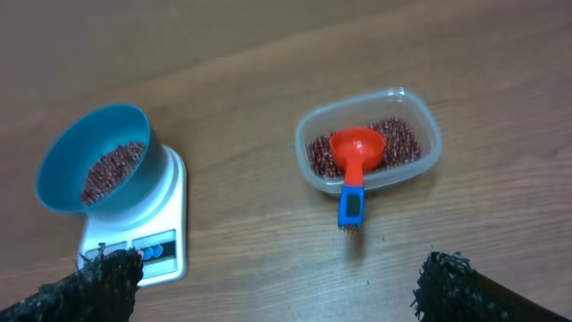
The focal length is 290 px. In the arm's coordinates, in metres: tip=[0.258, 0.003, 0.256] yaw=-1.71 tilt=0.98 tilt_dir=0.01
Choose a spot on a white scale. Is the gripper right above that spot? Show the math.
White scale: at (147, 228)
Spot straight below the gripper: (335, 312)
Gap right in the image ≈ -0.247 m
Gap up in the image ≈ 0.102 m
Image right, in the arm's axes = (cos(yaw), sin(yaw)) = (cos(-1.71), sin(-1.71)) = (-0.139, -0.990)
Image up, in the arm's axes = (-sin(yaw), cos(yaw)) = (0.990, -0.139)
Move = gap right × image right + gap up × image up = -0.247 × (-0.139, -0.990) + 0.102 × (0.990, -0.139) = (0.135, 0.230) m
Target = tip + move = (0.258, 0.003) + (0.135, 0.230) = (0.393, 0.233) m
Length of the move = √(0.135² + 0.230²) = 0.267 m
Lined up (within 0.02 m)? 0.267 ≥ 0.02, so no
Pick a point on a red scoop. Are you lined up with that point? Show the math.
Red scoop: at (356, 142)
Spot straight below the gripper: (335, 312)
Gap right in the image ≈ 0.043 m
Gap up in the image ≈ 0.188 m
Image right, in the arm's axes = (cos(yaw), sin(yaw)) = (cos(-1.71), sin(-1.71)) = (-0.139, -0.990)
Image up, in the arm's axes = (-sin(yaw), cos(yaw)) = (0.990, -0.139)
Move = gap right × image right + gap up × image up = 0.043 × (-0.139, -0.990) + 0.188 × (0.990, -0.139) = (0.180, -0.069) m
Target = tip + move = (0.258, 0.003) + (0.180, -0.069) = (0.438, -0.066) m
Length of the move = √(0.180² + (-0.069)²) = 0.193 m
Lined up (within 0.02 m)? 0.193 ≥ 0.02, so no
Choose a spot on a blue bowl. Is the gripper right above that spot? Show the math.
Blue bowl: at (116, 125)
Spot straight below the gripper: (335, 312)
Gap right in the image ≈ -0.310 m
Gap up in the image ≈ 0.252 m
Image right, in the arm's axes = (cos(yaw), sin(yaw)) = (cos(-1.71), sin(-1.71)) = (-0.139, -0.990)
Image up, in the arm's axes = (-sin(yaw), cos(yaw)) = (0.990, -0.139)
Move = gap right × image right + gap up × image up = -0.310 × (-0.139, -0.990) + 0.252 × (0.990, -0.139) = (0.293, 0.272) m
Target = tip + move = (0.258, 0.003) + (0.293, 0.272) = (0.551, 0.275) m
Length of the move = √(0.293² + 0.272²) = 0.400 m
Lined up (within 0.02 m)? 0.400 ≥ 0.02, so no
